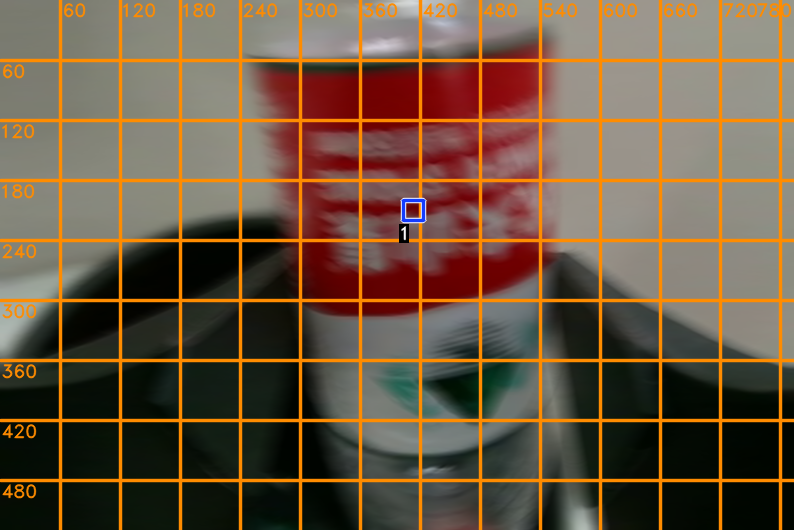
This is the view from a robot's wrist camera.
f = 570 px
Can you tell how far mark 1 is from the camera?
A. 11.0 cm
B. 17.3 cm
A
